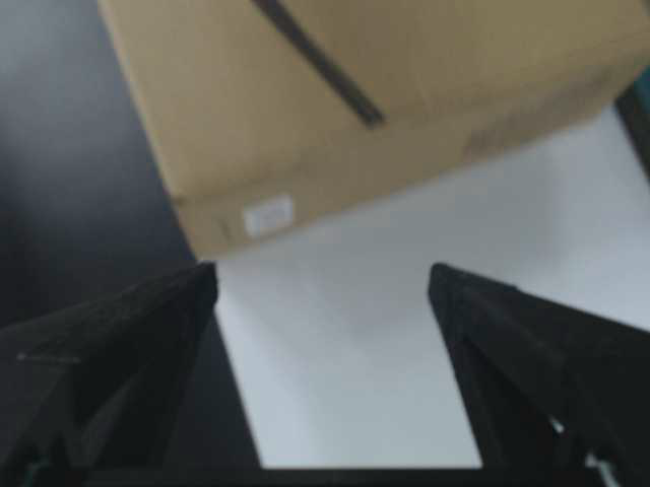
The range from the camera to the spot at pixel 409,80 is 26.2 cm.
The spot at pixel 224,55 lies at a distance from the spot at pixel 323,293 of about 14.5 cm.
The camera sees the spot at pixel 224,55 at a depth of 25.8 cm.
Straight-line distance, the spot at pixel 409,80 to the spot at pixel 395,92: 0.8 cm.
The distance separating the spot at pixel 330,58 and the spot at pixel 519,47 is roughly 7.8 cm.
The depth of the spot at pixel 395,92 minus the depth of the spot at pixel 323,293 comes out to -9.6 cm.
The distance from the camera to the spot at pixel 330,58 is 26.1 cm.
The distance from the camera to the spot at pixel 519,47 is 27.0 cm.
